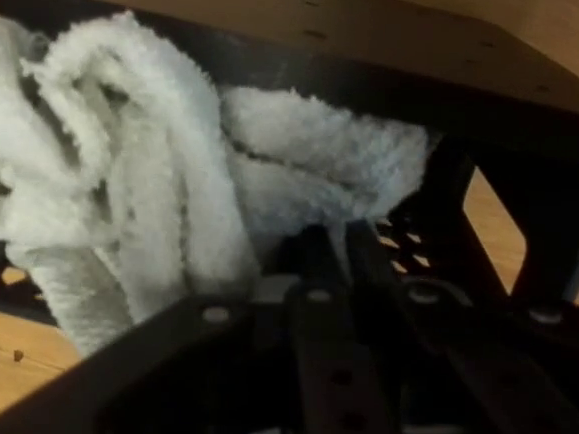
Query: Which is at a greater distance from the camera, the surface at column 54, row 263 or the surface at column 547, row 390? Format: JSON
Result: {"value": "surface at column 54, row 263"}
Query: Can you tell me which is farther away, the surface at column 52, row 356 or the white towel at column 152, row 170? Format: JSON
Result: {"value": "surface at column 52, row 356"}
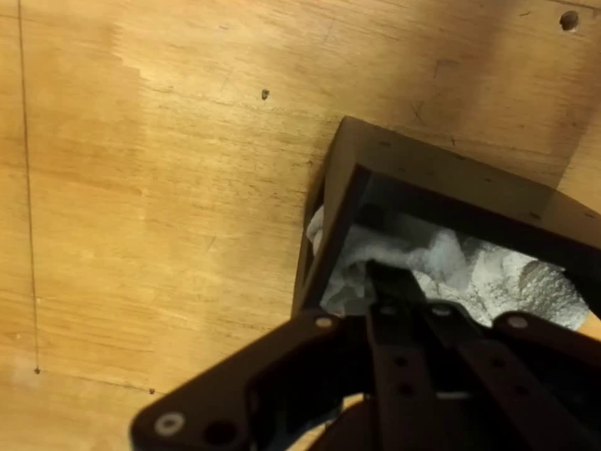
Query: Can you tell me which is farther away, the surface at column 154, row 369 or the surface at column 472, row 324? Format: JSON
Result: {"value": "surface at column 154, row 369"}
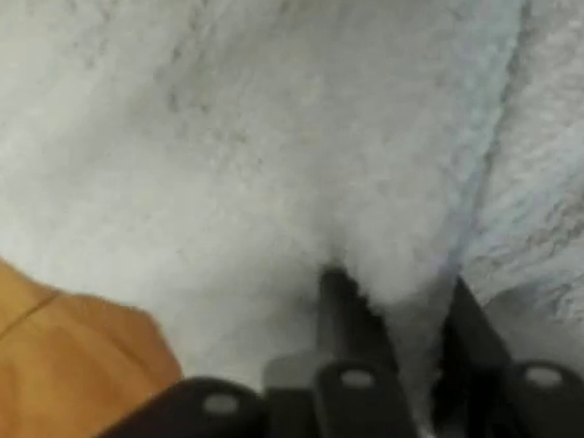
Query: Can you tell me which is farther away, the surface at column 574, row 384 or the surface at column 86, row 124? Format: JSON
Result: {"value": "surface at column 86, row 124"}
